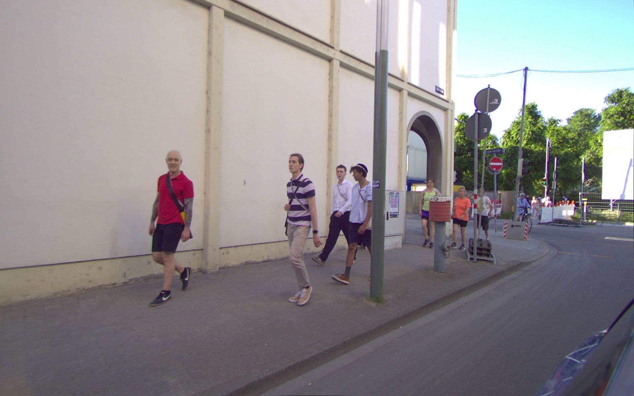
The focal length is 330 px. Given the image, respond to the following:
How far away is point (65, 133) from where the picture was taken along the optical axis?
4.00 meters

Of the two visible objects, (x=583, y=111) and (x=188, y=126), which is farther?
(x=583, y=111)

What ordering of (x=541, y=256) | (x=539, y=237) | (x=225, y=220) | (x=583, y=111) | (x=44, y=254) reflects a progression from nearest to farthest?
(x=44, y=254), (x=225, y=220), (x=541, y=256), (x=539, y=237), (x=583, y=111)

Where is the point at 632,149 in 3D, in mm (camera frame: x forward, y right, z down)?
(23094, 22493, -3049)

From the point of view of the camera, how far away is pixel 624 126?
25.8m

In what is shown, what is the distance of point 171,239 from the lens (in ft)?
13.0

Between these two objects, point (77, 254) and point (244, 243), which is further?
point (244, 243)

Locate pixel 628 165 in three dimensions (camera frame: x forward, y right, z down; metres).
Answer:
(23.21, 22.34, -1.95)

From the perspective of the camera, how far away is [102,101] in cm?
425

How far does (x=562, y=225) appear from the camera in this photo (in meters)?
17.3

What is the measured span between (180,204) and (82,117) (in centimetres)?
163

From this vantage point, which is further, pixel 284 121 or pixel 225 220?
pixel 284 121

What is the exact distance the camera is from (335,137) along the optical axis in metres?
7.13

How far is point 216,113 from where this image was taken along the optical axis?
521 centimetres

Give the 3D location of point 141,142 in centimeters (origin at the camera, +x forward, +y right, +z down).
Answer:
(459, -239, -70)

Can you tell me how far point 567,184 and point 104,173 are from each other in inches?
1934

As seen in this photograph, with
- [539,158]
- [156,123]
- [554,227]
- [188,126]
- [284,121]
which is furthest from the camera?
[539,158]

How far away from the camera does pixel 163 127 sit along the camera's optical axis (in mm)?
4783

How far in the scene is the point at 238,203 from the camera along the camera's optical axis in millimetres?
5652

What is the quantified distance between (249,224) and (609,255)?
9.24 m

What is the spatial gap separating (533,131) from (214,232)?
33.4 m

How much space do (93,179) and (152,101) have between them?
4.27ft

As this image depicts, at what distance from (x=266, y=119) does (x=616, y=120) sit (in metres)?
32.6
